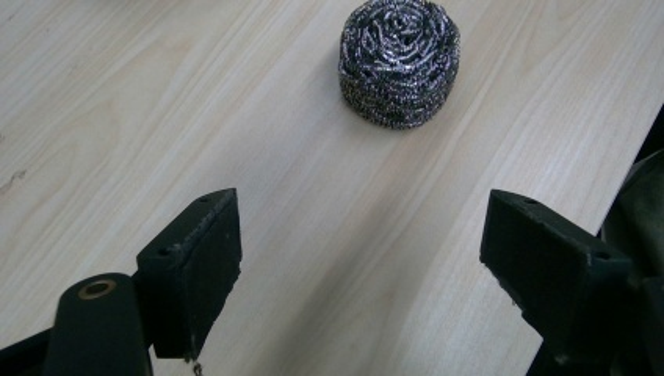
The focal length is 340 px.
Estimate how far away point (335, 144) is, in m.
0.180
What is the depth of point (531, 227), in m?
0.080
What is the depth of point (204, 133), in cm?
18.5
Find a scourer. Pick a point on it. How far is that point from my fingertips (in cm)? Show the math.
Where the fingertips would meet: pixel (361, 210), depth ≈ 11.4 cm
Scourer: pixel (400, 61), depth ≈ 14.7 cm
Forward = object depth - fingertip depth = 14.7 - 11.4 = 3.3 cm
Right of the fingertips ≈ 2.0 cm
Down from the fingertips ≈ -6.2 cm
Straight-line distance = √(forward² + right² + down²) = √(3.3² + 2.0² + (-6.2)²) = 7.3 cm
